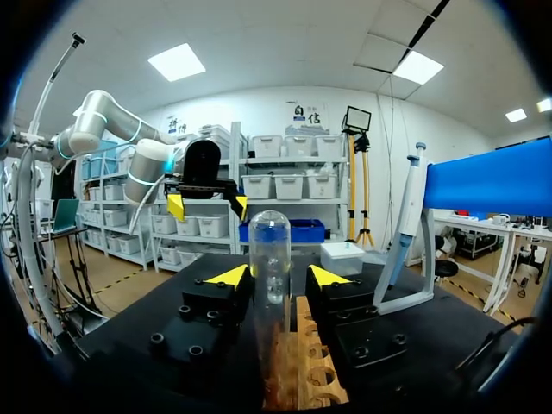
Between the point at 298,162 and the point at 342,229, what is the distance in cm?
101.7

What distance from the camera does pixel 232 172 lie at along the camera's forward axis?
180.4cm

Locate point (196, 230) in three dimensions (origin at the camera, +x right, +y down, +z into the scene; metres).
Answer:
(-0.954, 0.333, 1.909)

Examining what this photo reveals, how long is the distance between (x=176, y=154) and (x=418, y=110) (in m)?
3.552

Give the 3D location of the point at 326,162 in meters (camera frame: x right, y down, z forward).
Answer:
(0.428, -0.357, 1.608)

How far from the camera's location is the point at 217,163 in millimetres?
318

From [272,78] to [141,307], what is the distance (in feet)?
8.882

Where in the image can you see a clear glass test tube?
(269, 259)

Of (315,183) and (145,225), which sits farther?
(145,225)

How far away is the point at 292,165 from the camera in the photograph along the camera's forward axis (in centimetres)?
209.3

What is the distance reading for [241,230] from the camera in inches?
70.00

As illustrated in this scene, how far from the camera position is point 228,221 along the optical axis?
6.682 feet

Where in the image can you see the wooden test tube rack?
[310, 371]

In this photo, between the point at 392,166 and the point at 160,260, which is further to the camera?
the point at 392,166

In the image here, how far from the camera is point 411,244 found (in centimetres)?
212.4

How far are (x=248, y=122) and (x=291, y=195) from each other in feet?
4.350

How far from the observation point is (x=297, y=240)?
1.709 m

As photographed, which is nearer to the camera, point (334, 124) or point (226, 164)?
point (226, 164)

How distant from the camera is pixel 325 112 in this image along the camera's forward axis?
2.280 metres
